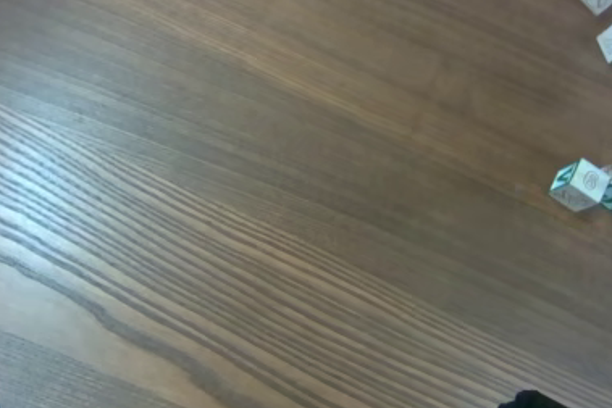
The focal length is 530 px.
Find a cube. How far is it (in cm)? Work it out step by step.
Location: (577, 186)
Endpoints: (566, 206), (593, 164)
Size in the image = √((593 - 566)² + (206 - 164)²) = 50 px
Actual size ≈ 4.0 cm
Distance from the camera = focal length · actual size / size in the image = 530 · 4.0 / 50 = 42.4 cm
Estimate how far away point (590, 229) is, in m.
0.462
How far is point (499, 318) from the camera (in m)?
0.429
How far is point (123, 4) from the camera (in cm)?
44.9
